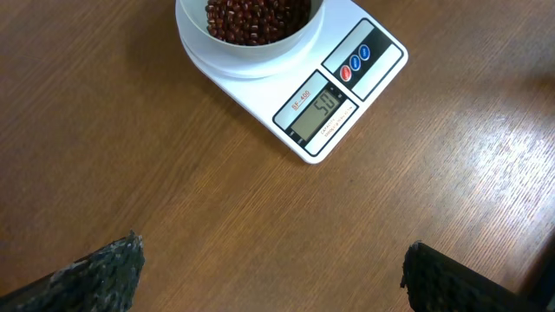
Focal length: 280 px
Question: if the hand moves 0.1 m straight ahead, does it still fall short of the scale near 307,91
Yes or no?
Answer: Yes.

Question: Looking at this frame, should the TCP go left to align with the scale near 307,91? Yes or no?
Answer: No.

